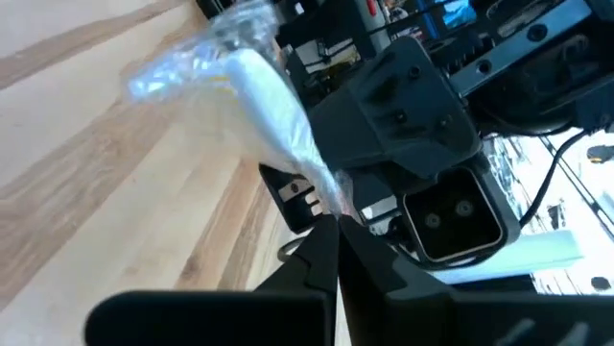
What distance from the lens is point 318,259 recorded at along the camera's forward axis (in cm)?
7.1

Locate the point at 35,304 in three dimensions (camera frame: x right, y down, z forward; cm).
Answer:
(-15.8, 7.6, 17.9)

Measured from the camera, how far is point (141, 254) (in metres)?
0.24

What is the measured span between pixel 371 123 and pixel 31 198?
21.2 cm

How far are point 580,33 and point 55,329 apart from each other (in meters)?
0.30

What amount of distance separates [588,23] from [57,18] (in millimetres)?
329

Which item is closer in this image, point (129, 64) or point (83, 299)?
point (83, 299)

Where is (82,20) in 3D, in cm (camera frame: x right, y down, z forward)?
(-18.7, -12.7, 25.7)

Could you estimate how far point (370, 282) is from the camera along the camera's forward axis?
0.07 meters

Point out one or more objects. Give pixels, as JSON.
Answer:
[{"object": "brush", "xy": [269, 101]}]

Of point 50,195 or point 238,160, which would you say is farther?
point 238,160

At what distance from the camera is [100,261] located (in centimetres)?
21.6

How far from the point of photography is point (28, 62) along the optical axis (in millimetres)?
212

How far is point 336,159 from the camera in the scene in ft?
0.39

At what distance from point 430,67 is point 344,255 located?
8.8cm

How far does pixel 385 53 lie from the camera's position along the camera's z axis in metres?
0.13

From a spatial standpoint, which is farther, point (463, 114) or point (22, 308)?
point (22, 308)

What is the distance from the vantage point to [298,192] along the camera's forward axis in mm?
205
